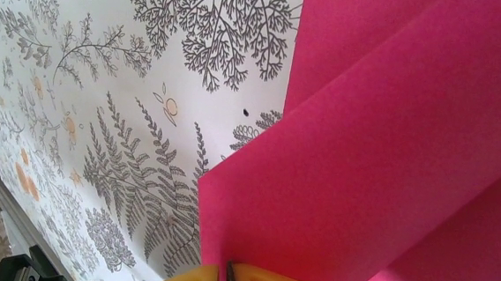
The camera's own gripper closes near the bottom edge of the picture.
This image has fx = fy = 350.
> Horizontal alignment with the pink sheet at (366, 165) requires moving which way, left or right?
Right!
